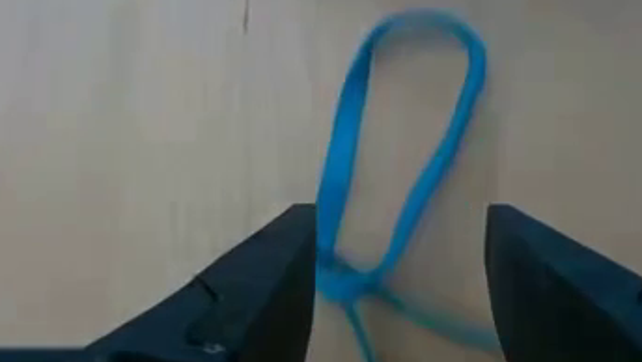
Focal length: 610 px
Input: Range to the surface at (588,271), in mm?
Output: Maybe 78 mm.
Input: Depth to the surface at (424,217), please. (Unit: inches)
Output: 5.5 in from the camera.
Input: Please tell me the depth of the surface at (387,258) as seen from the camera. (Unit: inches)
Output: It's 5.4 in away.
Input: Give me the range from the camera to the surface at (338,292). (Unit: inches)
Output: I'd say 5.3 in.
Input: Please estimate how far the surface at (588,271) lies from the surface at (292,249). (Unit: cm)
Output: Somewhere around 4.0 cm.
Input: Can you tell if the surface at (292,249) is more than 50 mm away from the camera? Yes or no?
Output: yes
